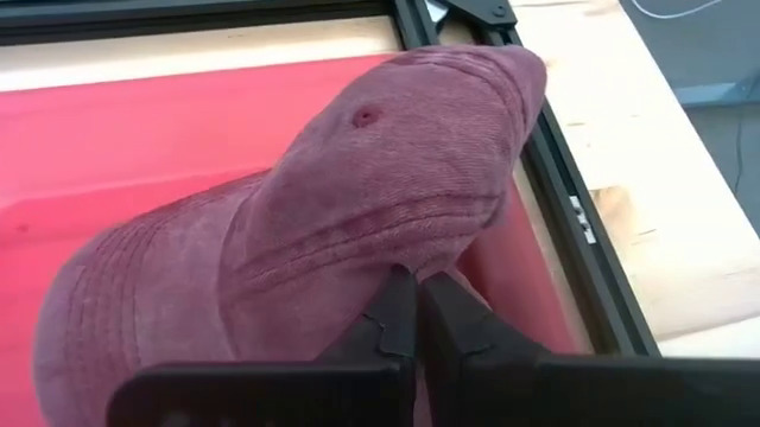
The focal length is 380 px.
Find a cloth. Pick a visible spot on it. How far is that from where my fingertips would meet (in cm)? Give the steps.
Where the fingertips would meet: pixel (413, 280), depth ≈ 10.9 cm
Cloth: pixel (235, 278), depth ≈ 11.5 cm
Ahead = object depth − fingertip depth = 11.5 − 10.9 = 0.6 cm
Right of the fingertips ≈ -5.3 cm
Down from the fingertips ≈ 0.0 cm
Total distance = √(ahead² + right² + down²) = √(0.6² + (-5.3)² + 0.0²) = 5.3 cm
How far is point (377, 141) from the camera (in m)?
0.107
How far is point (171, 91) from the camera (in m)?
0.242
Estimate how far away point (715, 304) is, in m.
0.217
